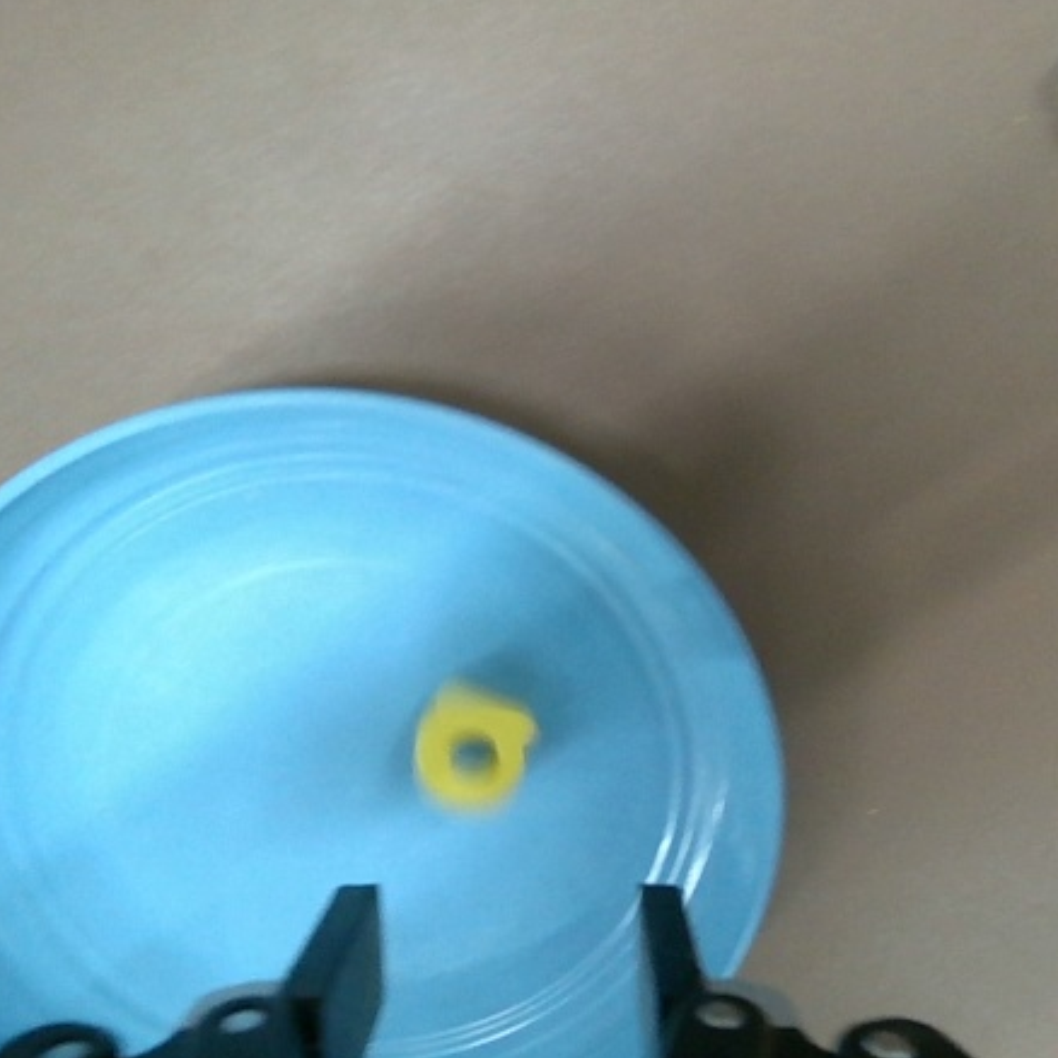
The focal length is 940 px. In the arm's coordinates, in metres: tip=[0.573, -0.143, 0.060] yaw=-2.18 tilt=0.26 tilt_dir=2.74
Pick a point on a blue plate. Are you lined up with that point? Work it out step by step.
Blue plate: at (78, 718)
Going straight down, the gripper lands at: (507, 769)
Offset right in the picture ≈ -0.096 m
Offset up in the picture ≈ 0.015 m
Picture right, in the arm's axes = (cos(yaw), sin(yaw)) = (cos(-2.18), sin(-2.18)) = (-0.572, -0.820)
Picture up, in the arm's axes = (-sin(yaw), cos(yaw)) = (0.820, -0.572)
Move = offset right × picture right + offset up × picture up = -0.096 × (-0.572, -0.820) + 0.015 × (0.820, -0.572) = (0.067, 0.070) m
Goal = tip + move = (0.573, -0.143) + (0.067, 0.070) = (0.640, -0.073) m
Length of the move = √(0.067² + 0.070²) = 0.097 m
Lined up (within 0.02 m)? 0.097 ≥ 0.02, so no
